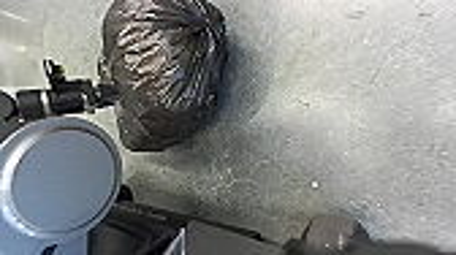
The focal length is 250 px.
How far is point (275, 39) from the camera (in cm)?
43.5
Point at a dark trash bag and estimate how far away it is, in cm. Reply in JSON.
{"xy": [166, 74], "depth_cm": 38.2}
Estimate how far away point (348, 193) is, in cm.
37.6
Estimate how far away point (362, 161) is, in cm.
36.4
